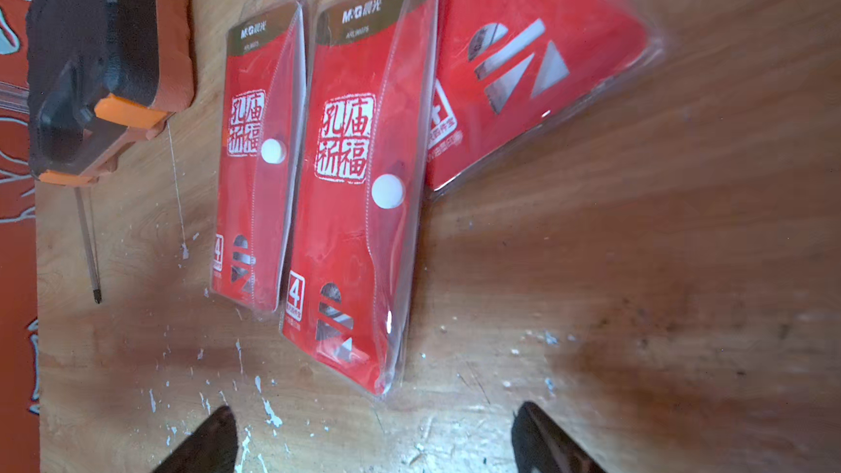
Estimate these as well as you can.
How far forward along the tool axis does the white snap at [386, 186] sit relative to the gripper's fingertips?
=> approx. 0.067m
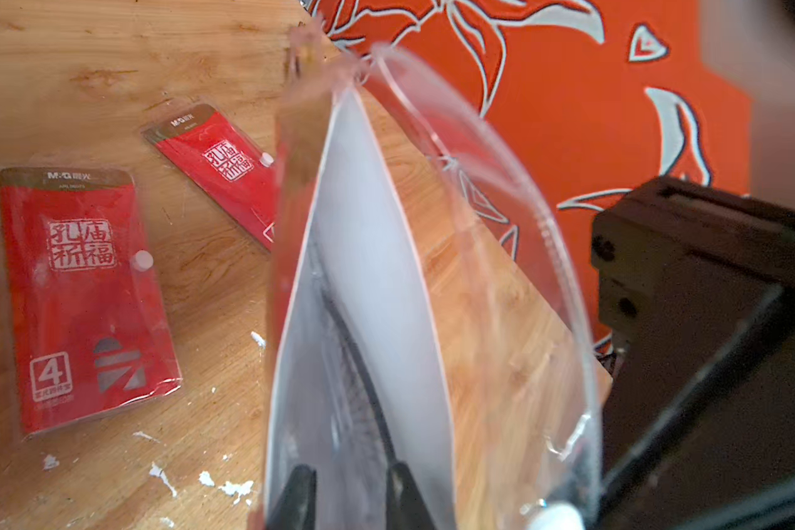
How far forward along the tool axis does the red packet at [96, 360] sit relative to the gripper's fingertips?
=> approx. 0.126m
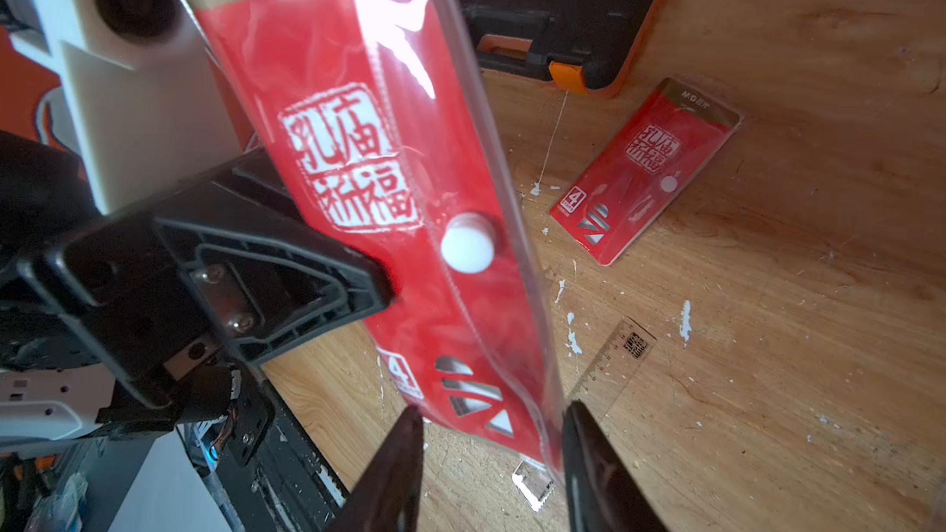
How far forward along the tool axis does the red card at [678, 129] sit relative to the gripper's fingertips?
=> approx. 0.258m
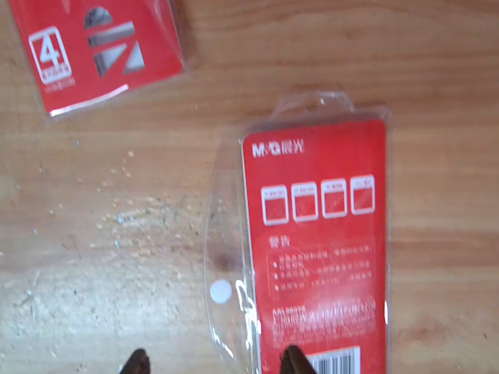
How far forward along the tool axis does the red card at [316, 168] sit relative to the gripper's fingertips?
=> approx. 0.098m
